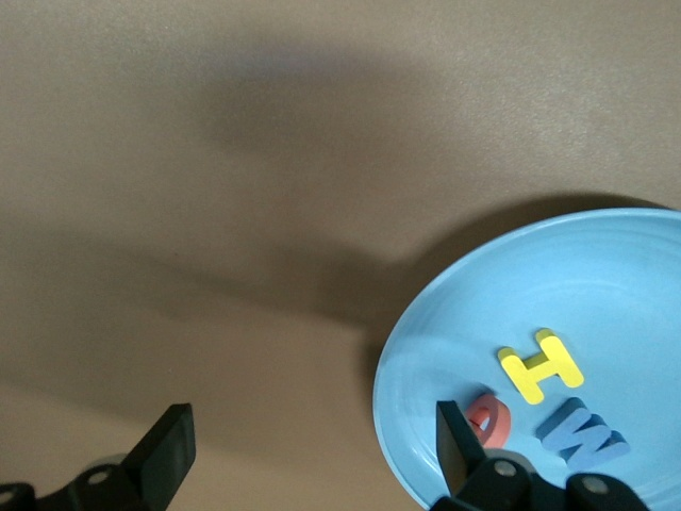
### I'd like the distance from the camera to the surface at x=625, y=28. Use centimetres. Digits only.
15.5

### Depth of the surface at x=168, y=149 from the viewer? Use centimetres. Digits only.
19.8

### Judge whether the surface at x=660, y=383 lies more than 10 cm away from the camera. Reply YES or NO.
YES

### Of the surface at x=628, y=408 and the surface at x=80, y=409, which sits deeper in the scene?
surface at x=80, y=409

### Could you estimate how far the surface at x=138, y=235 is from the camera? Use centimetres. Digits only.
21.6

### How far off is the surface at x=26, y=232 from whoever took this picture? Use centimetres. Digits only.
22.5

